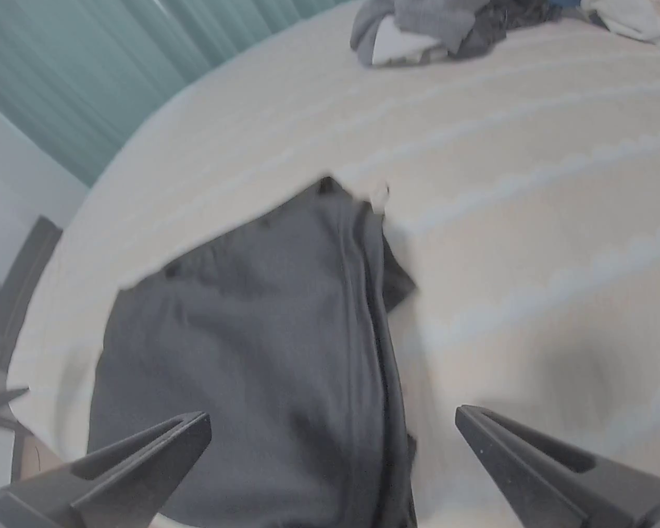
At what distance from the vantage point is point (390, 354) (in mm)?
125

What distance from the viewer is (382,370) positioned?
121mm

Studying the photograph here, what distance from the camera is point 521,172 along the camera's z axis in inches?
6.35

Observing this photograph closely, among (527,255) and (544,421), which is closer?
(544,421)

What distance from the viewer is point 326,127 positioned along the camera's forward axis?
286 millimetres

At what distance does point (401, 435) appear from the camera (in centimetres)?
10.7

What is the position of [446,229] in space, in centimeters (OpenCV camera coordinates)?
(7.4, -2.3, 16.4)

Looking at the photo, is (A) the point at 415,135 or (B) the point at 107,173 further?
(B) the point at 107,173

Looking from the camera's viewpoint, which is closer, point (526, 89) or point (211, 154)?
point (526, 89)

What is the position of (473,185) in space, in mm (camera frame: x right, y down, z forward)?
(100, -55, 172)

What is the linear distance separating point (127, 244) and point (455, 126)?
0.470 metres

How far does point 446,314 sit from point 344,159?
0.168 meters

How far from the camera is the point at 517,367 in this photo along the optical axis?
0.109 metres

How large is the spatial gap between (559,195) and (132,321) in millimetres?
371

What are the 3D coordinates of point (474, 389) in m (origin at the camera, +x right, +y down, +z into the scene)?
(0.070, 0.059, 0.113)

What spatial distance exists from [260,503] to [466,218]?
20.2 centimetres

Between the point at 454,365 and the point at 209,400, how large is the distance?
0.141 meters

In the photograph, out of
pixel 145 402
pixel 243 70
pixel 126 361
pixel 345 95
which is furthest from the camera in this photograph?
pixel 243 70

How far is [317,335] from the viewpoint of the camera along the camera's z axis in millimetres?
139

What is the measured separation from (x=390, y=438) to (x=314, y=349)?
5.7 centimetres

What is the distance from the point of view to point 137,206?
1.452ft

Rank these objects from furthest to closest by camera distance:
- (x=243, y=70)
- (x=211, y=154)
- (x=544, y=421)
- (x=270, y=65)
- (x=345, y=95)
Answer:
(x=243, y=70) → (x=270, y=65) → (x=211, y=154) → (x=345, y=95) → (x=544, y=421)

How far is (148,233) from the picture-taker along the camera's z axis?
0.352 meters
